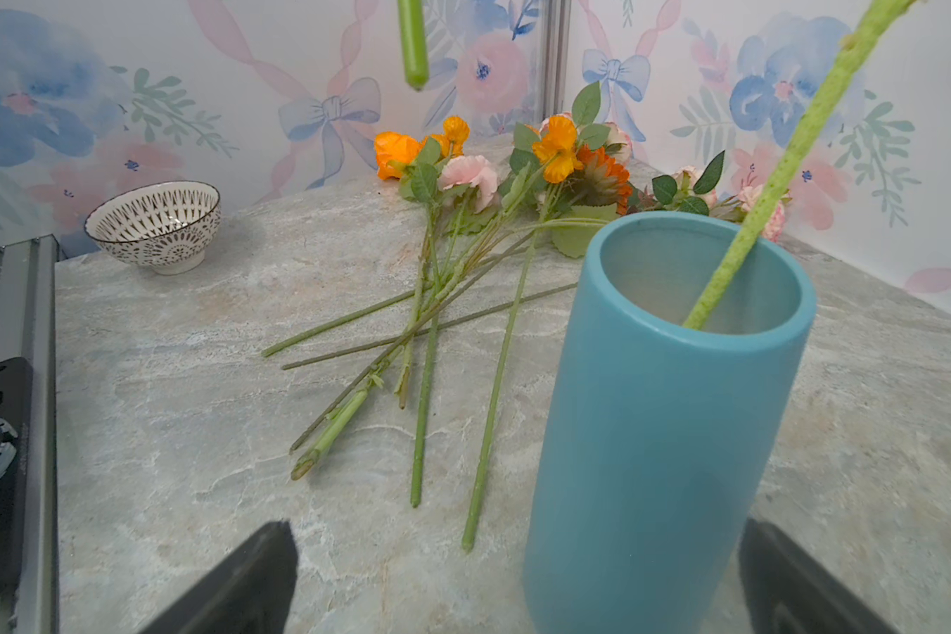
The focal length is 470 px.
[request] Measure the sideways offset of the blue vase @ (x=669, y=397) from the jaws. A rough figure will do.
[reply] 0.05 m right
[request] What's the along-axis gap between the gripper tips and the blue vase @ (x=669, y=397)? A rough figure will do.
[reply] 0.05 m
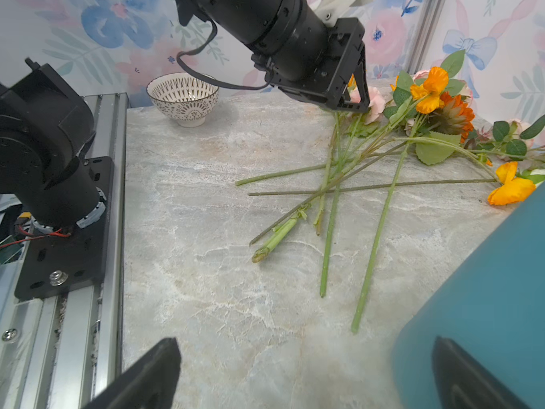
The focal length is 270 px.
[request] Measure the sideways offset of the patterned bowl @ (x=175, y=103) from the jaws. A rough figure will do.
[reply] 0.19 m left
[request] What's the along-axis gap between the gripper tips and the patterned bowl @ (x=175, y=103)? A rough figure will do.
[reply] 0.37 m
